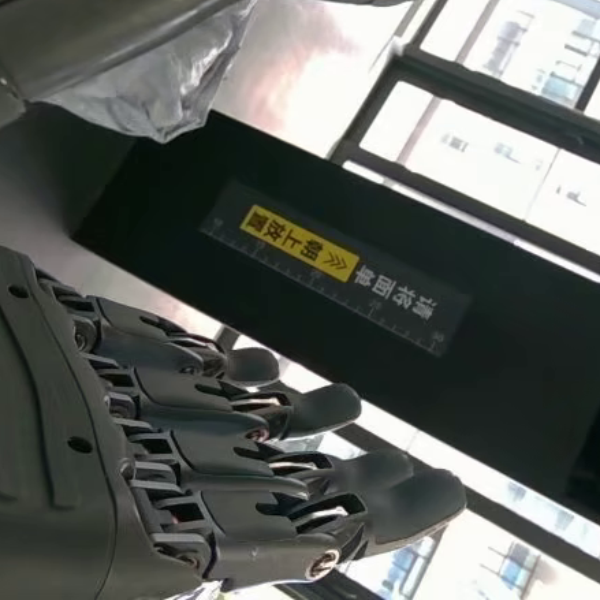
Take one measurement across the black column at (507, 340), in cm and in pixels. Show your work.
True size ≈ 14.7 cm
Edge pixels: (458, 448), (544, 260)
Size in pixels = √((544 − 458)² + (448 − 260)²) = 207 px
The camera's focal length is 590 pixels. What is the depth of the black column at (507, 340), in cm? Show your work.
Distance = focal length × true size ÷ size in pixels = 590 × 14.7 ÷ 207 = 41.9 cm
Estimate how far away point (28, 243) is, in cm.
40.7
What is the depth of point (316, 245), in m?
0.429
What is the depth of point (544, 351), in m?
0.405
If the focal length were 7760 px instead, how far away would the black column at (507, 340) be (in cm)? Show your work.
Distance = focal length × true size ÷ size in pixels = 7760 × 14.7 ÷ 207 = 551.1 cm
